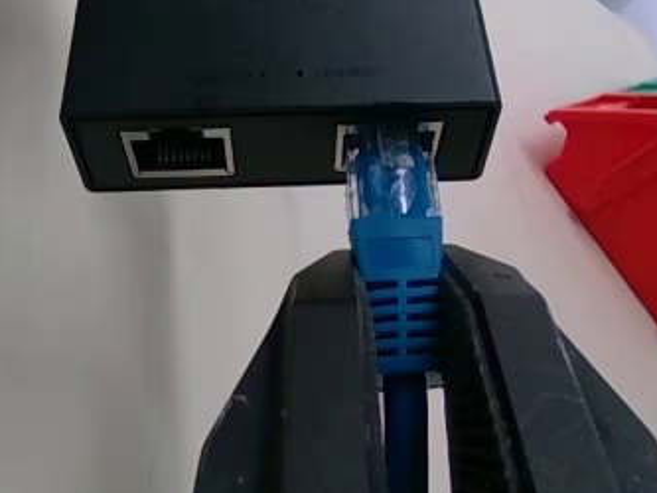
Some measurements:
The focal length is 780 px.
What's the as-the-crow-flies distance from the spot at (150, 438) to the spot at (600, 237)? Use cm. approx. 35.2 centimetres
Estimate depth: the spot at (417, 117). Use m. approx. 0.111 metres
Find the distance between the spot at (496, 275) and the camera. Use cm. approx. 9.1 centimetres
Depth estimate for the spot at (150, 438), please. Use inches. approx. 7.8 inches
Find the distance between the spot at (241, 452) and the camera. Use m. approx. 0.067 metres
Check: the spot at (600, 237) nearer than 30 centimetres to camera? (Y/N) N
